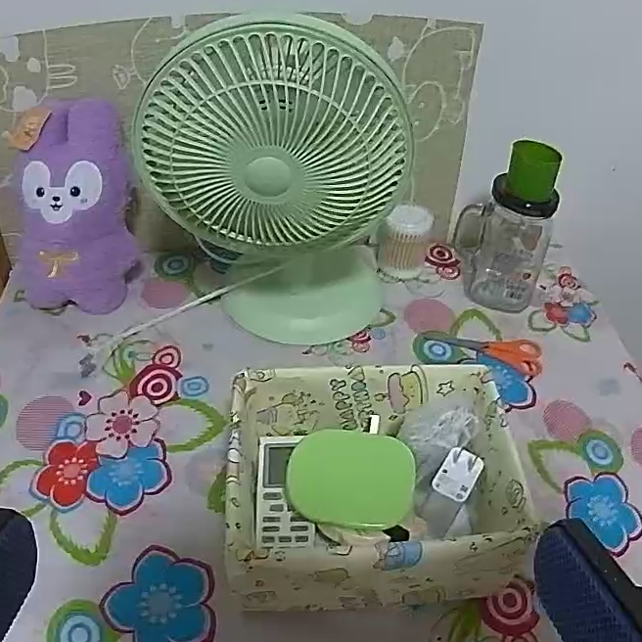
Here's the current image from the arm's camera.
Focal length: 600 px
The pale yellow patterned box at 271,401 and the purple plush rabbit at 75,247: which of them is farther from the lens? purple plush rabbit
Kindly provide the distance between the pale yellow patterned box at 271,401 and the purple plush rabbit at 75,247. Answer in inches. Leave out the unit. 11
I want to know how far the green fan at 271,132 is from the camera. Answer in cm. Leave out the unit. 40
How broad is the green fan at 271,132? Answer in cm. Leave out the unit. 22
